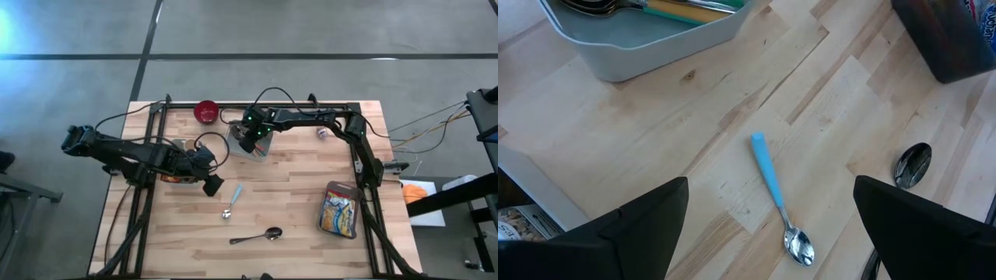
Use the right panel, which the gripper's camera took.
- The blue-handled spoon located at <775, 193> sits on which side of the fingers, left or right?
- Right.
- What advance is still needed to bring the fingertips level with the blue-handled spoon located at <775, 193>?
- 15.2 cm.
